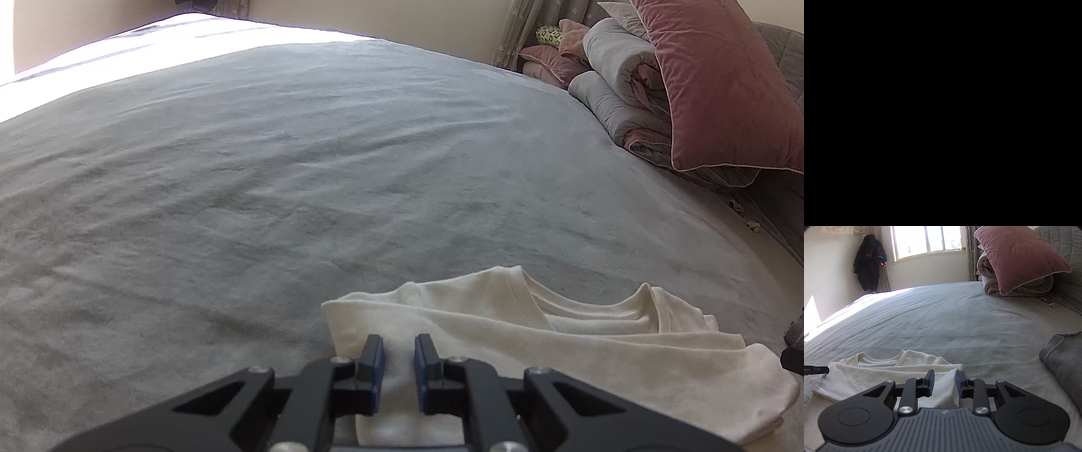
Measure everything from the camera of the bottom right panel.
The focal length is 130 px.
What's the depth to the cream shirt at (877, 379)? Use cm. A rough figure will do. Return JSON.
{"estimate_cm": 22}

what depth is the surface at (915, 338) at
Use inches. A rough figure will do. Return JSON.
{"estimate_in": 14}

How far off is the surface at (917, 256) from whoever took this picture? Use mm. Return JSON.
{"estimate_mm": 2002}

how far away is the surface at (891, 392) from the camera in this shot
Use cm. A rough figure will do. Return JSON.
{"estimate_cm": 7}

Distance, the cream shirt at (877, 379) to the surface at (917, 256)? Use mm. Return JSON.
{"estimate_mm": 2459}

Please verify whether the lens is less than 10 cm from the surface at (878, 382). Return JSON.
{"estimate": false}

